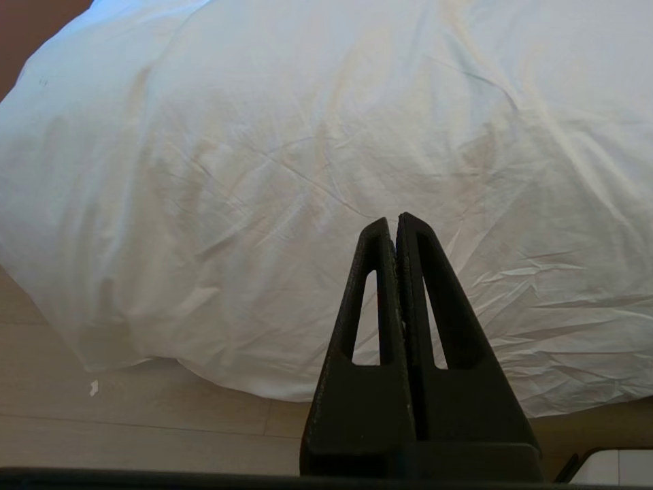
Input: Let me know the depth of the duvet at (x=355, y=135).
Output: Somewhere near 411 millimeters.
Input: Let me know the depth of point (x=320, y=103).
Output: Somewhere near 419 millimeters.
Input: Let me know the depth of point (x=345, y=253).
Output: Somewhere near 436 millimeters.
Input: Let me know the depth of point (x=174, y=465).
Output: Somewhere near 767 millimeters.
Input: Let me know the depth of point (x=341, y=231).
Output: Somewhere near 431 millimeters.
Input: Let me know the depth of point (x=278, y=107).
Output: Somewhere near 426 millimeters.
Input: Straight-line distance, the duvet at (x=355, y=135) to point (x=341, y=231)?
Output: About 91 millimeters apart.
